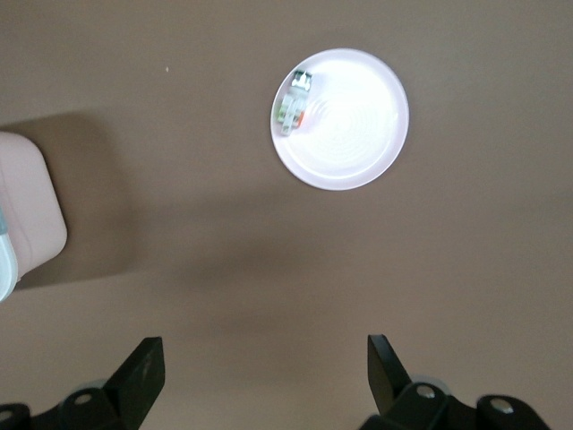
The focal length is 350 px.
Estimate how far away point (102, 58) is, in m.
0.490
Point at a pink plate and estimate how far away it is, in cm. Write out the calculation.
Position in the image: (354, 134)
Edges: (339, 48), (339, 190)
Span in the image = 190 - 48 = 142 px
Physical span: about 18.9 cm
Depth = focal length * physical span / span in the image = 350 * 18.9 / 142 = 46.6 cm
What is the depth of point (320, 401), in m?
0.590
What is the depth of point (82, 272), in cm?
56.7
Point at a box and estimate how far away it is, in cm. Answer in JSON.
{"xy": [28, 215], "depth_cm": 46.1}
